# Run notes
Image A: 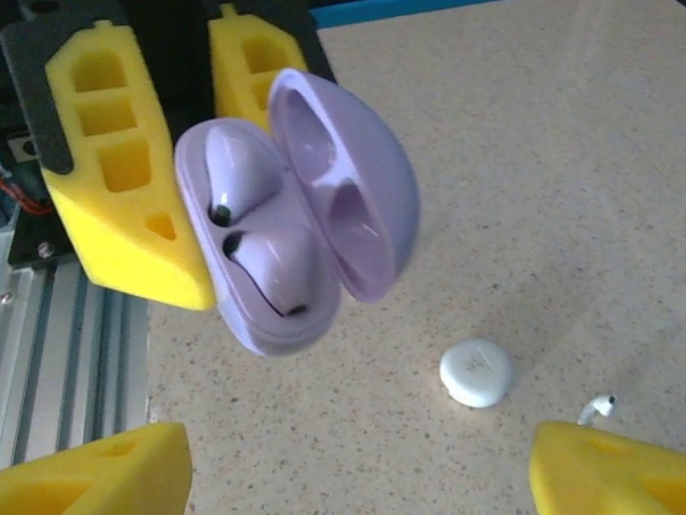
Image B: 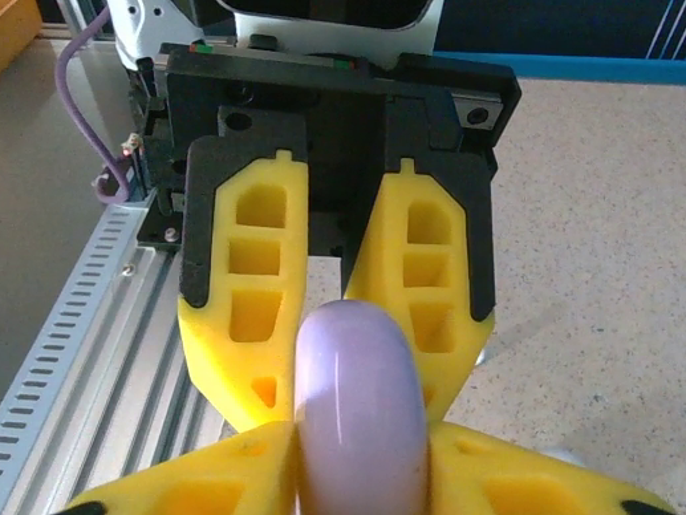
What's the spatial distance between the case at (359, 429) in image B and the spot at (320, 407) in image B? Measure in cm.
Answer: 0.8 cm
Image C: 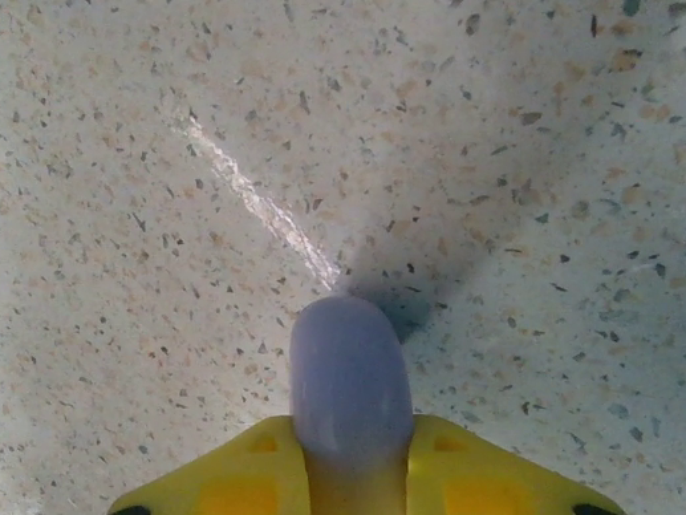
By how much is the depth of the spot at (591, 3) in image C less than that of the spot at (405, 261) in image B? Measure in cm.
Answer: 3.3 cm
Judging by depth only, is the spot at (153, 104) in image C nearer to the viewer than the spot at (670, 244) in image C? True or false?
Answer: False
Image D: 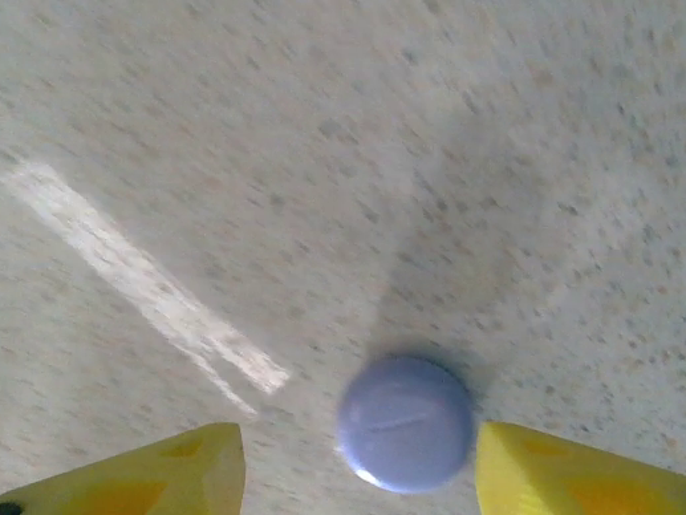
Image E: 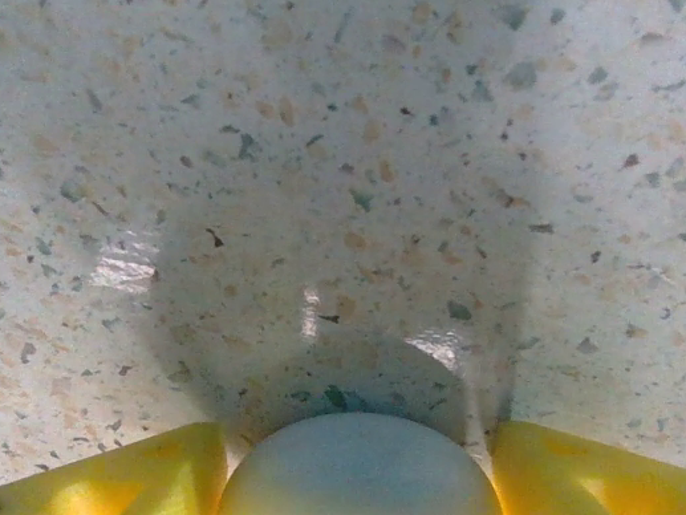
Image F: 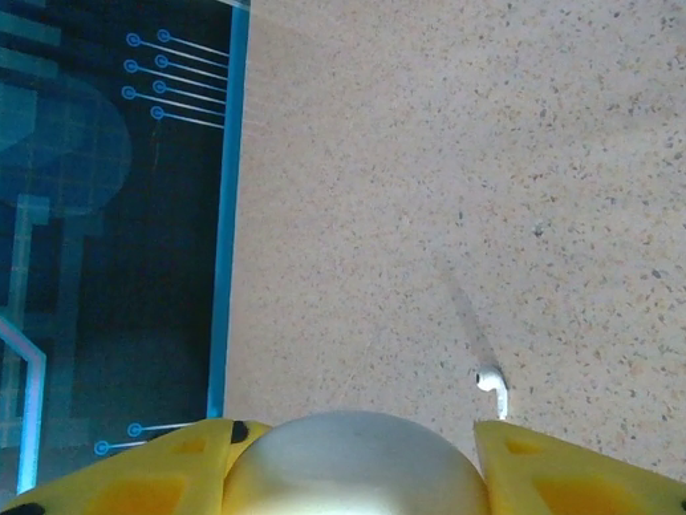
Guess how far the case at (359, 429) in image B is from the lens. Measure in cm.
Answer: 7.9 cm
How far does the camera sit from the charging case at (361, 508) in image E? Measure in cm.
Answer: 7.3 cm
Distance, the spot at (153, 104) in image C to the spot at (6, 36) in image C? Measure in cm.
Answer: 4.3 cm
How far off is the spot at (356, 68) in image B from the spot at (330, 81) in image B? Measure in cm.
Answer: 1.2 cm
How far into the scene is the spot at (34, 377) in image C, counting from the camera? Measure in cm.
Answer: 17.4 cm
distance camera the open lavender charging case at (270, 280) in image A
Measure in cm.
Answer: 9.1 cm
